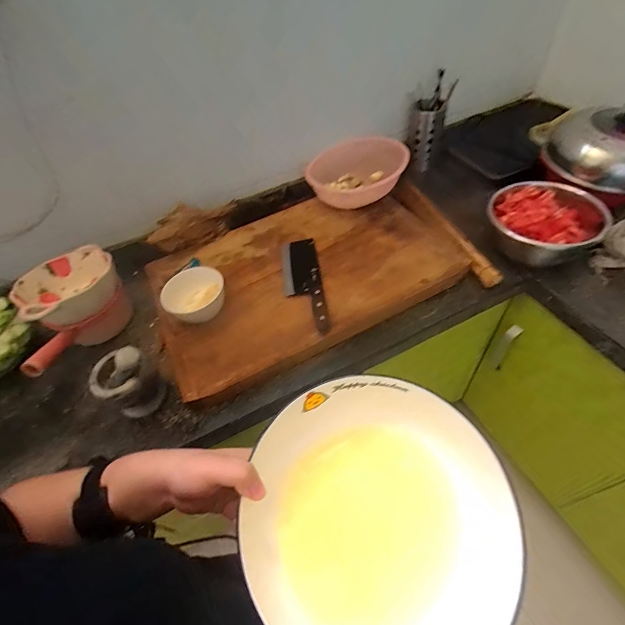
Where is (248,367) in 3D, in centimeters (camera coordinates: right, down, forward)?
(-11.9, 10.2, 64.9)

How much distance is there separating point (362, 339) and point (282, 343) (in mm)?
164

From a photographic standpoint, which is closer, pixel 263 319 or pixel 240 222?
pixel 263 319

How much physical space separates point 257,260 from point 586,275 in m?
0.729

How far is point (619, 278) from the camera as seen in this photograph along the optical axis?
2.380ft

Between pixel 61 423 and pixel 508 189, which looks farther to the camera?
pixel 508 189

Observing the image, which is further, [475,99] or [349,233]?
[475,99]

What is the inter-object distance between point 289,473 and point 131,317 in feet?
1.925

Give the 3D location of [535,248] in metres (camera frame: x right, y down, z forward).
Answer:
(0.482, -0.138, 0.749)

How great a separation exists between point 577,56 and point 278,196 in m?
0.931

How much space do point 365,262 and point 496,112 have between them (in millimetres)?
743

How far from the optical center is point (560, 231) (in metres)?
0.728

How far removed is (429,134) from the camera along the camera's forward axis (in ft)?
3.150

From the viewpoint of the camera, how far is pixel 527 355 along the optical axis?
0.935 m

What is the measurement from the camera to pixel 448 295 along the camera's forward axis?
74.1 centimetres

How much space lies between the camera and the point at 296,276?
771 millimetres

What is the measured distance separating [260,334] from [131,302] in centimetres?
30.4

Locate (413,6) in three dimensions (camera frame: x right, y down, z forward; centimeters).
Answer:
(24.0, -72.5, 82.0)

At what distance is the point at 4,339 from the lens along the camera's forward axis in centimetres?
69.8

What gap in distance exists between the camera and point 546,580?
109.8 centimetres

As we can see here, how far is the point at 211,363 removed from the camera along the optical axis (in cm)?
67.0

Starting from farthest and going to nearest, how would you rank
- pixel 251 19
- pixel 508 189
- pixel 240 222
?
pixel 240 222 > pixel 508 189 > pixel 251 19

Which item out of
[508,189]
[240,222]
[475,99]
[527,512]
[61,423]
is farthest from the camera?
[527,512]
